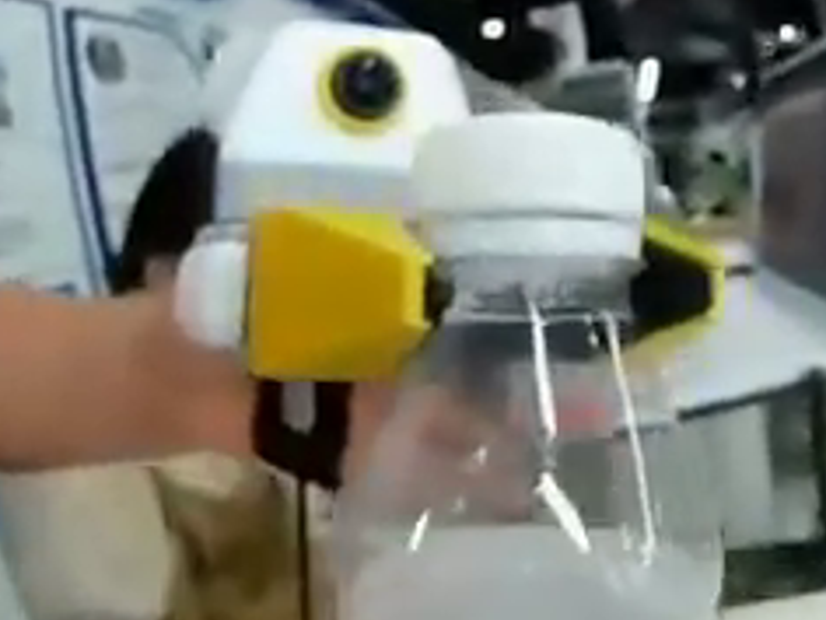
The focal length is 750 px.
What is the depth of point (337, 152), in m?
0.198
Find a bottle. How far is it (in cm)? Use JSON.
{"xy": [526, 513], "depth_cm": 8.4}
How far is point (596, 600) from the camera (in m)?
0.082
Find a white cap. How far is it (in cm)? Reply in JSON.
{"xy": [512, 187], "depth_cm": 9.1}
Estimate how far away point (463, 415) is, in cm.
8.9
